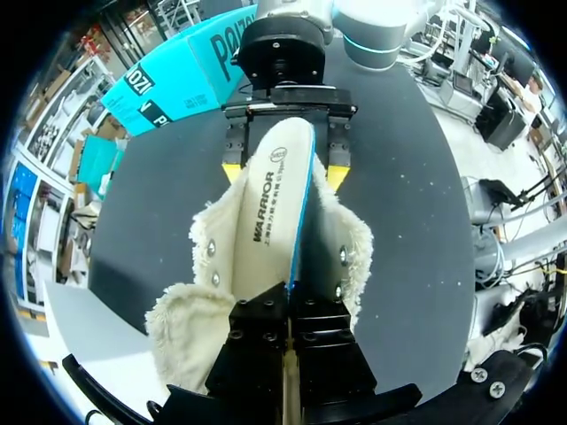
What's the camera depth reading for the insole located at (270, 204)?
Looks like 5.1 in.
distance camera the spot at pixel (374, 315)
I'd say 5.9 in.
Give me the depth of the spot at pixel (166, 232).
That's 8.1 in.
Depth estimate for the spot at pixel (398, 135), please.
8.4 in.
